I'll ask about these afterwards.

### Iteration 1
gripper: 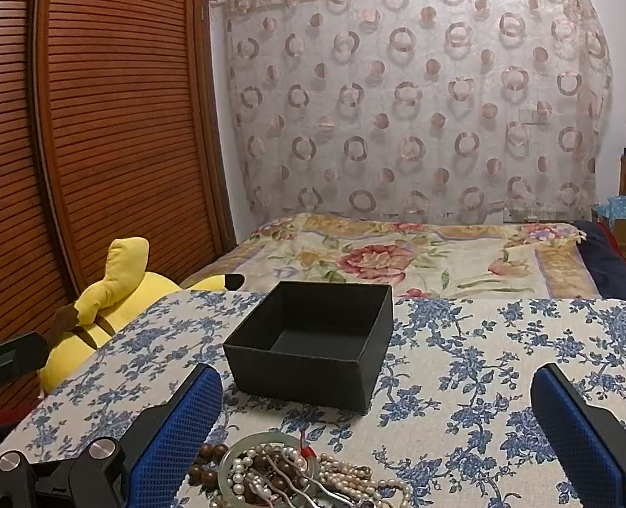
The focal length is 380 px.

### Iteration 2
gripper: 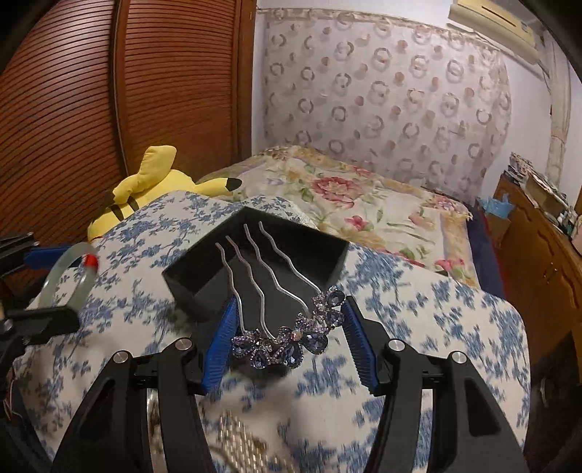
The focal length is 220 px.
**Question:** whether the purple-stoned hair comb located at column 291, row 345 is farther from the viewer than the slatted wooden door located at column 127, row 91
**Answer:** Nope

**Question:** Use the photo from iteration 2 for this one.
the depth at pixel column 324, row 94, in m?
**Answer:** 1.65 m

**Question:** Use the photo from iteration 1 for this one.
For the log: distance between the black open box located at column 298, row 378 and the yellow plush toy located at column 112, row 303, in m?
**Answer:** 0.59 m

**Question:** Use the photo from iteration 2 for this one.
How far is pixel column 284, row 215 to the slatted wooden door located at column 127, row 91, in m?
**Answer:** 0.78 m

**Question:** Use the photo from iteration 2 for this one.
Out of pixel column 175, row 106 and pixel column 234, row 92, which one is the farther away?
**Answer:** Pixel column 234, row 92

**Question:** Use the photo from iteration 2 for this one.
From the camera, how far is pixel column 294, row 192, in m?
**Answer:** 1.00 m

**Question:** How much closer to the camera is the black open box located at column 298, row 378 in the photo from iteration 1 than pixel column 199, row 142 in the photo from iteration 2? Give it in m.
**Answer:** 0.68 m

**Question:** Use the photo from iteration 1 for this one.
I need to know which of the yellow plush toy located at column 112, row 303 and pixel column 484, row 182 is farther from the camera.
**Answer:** Pixel column 484, row 182

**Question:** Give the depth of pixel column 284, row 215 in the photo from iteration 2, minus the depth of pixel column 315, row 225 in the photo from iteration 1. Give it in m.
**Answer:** -0.86 m

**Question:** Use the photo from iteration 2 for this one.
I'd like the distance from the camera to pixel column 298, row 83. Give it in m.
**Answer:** 1.67 m

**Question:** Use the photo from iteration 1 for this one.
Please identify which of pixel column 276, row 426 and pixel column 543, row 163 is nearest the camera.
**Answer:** Pixel column 276, row 426

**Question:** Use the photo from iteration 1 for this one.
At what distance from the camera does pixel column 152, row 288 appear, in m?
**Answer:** 0.81 m

